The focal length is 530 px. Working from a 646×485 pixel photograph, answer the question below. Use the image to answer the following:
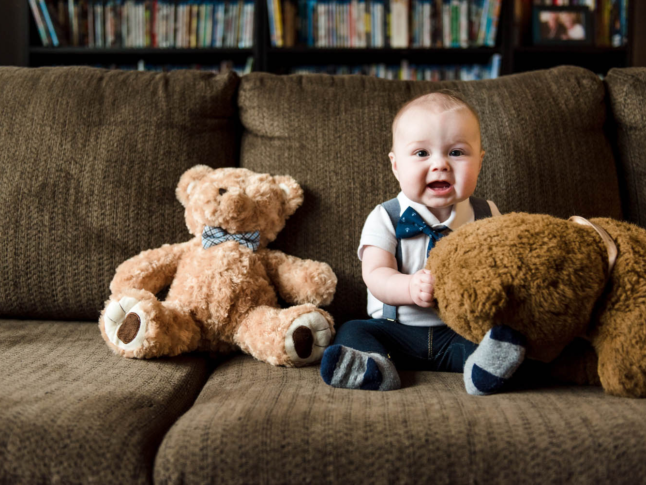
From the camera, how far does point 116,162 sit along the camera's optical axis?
1.20m

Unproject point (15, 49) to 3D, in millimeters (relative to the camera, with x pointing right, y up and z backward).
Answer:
(-1561, 980, -2730)

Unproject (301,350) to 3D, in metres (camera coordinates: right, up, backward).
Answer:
(-0.04, -0.19, -0.94)

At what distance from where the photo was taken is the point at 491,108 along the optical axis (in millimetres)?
1242

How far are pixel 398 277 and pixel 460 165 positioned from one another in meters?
0.23

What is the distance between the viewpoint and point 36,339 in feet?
3.49

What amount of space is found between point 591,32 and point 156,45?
6.87 ft

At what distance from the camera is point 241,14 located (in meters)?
2.58

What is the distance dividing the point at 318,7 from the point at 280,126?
158 cm

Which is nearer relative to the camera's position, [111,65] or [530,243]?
[530,243]

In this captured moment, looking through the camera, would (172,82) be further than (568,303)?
Yes

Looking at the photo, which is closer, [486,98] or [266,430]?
[266,430]

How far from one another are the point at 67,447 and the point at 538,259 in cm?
65

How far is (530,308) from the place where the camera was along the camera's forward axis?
73 cm

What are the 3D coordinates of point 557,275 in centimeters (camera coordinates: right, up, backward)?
(32, -5, -73)

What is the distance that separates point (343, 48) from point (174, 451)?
7.41ft

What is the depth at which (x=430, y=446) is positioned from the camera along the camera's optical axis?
63 centimetres

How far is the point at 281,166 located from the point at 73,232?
1.57ft

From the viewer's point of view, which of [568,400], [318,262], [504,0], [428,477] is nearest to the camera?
[428,477]

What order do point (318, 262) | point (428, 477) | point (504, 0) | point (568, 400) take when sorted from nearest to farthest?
point (428, 477) < point (568, 400) < point (318, 262) < point (504, 0)

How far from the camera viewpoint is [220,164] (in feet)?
4.16

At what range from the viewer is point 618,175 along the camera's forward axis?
129cm

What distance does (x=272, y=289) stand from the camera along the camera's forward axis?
1100 mm
